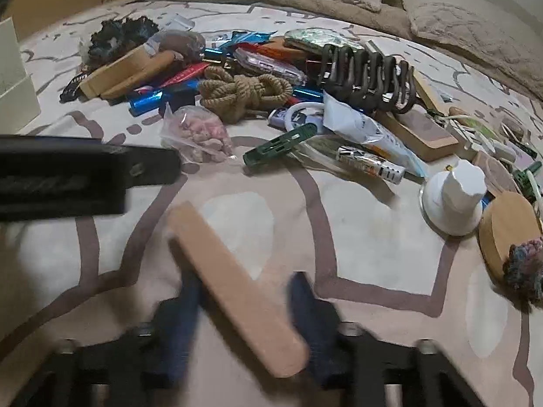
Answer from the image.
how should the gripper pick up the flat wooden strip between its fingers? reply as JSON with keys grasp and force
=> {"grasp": "close the fingers across its narrow width, near the middle", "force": "light to moderate"}
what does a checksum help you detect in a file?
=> It helps detect whether the file's data has been changed or corrupted.
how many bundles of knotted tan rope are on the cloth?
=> There is one bundle of knotted tan rope.
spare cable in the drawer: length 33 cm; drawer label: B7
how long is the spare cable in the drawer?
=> The spare cable is 33 cm long.
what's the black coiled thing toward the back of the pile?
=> a coil, like a spring
